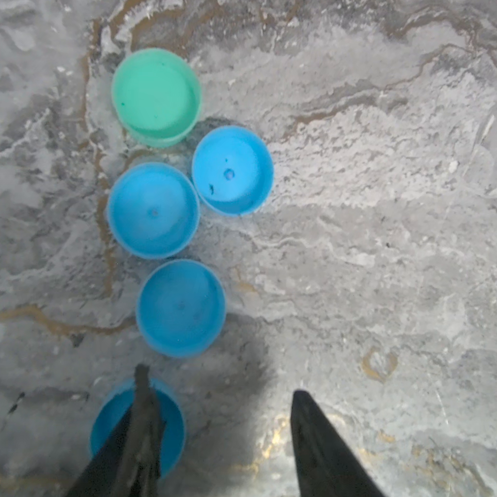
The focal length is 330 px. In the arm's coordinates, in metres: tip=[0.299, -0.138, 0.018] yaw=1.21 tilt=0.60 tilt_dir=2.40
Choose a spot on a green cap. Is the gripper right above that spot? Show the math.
Green cap: at (157, 94)
Going straight down, the gripper lands at: (218, 397)
Error right in the image ≈ -0.020 m
Error up in the image ≈ 0.088 m
Image right, in the arm's axes = (cos(yaw), sin(yaw)) = (cos(1.21), sin(1.21)) = (0.353, 0.936)
Image up, in the arm's axes = (-sin(yaw), cos(yaw)) = (-0.936, 0.353)
Move = error right × image right + error up × image up = -0.020 × (0.353, 0.936) + 0.088 × (-0.936, 0.353) = (-0.089, 0.012) m
Target = tip + move = (0.299, -0.138) + (-0.089, 0.012) = (0.210, -0.126) m
Distance to move = √((-0.089)² + 0.012²) = 0.090 m
Lined up (within 0.02 m)? 0.090 ≥ 0.02, so no
